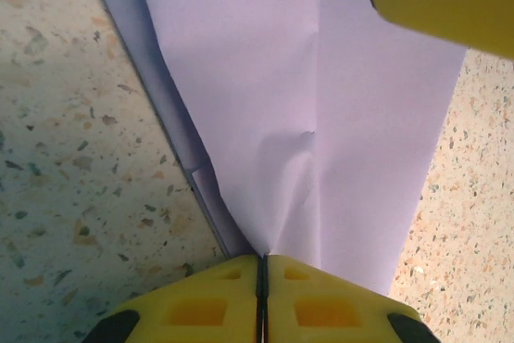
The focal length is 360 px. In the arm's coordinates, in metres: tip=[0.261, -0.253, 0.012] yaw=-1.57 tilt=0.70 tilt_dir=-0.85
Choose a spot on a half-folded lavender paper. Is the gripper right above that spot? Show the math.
Half-folded lavender paper: pixel (332, 124)
Where the gripper would land: (256, 270)
Offset right in the picture ≈ 0.025 m
Offset up in the picture ≈ 0.039 m
Picture right, in the arm's axes = (cos(yaw), sin(yaw)) = (cos(-1.57), sin(-1.57)) = (0.001, -1.000)
Picture up, in the arm's axes = (-sin(yaw), cos(yaw)) = (1.000, 0.001)
Move = offset right * picture right + offset up * picture up = 0.025 * (0.001, -1.000) + 0.039 * (1.000, 0.001) = (0.039, -0.025) m
Goal = tip + move = (0.261, -0.253) + (0.039, -0.025) = (0.300, -0.278) m
Distance to move = sqrt(0.039^2 + (-0.025)^2) = 0.046 m
Lined up (within 0.02 m)? 0.046 >= 0.02, so no
